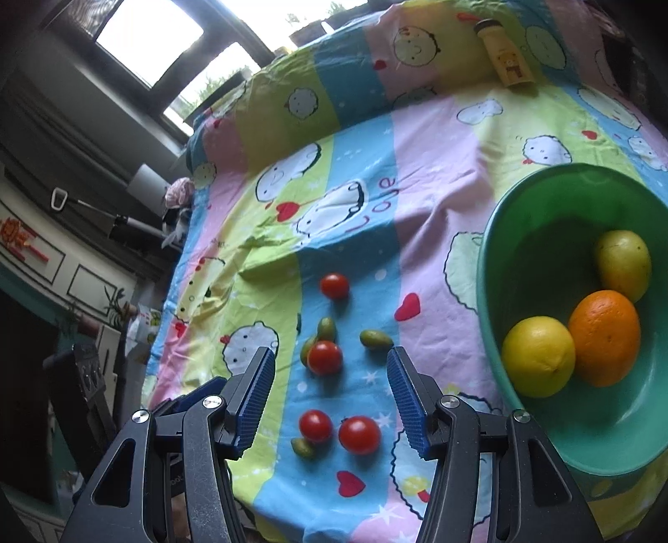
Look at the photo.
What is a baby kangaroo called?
A joey

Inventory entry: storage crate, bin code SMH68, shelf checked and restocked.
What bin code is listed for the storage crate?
The storage crate's bin code is SMH68.

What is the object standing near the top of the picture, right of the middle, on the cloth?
A small yellow bottle with a dark cap

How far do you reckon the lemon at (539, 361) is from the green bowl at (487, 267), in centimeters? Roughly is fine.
6 cm

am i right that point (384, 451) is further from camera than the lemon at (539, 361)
Yes

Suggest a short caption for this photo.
Fruit and tomatoes on a colourful cloth

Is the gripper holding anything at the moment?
No, its jaws are open and empty.

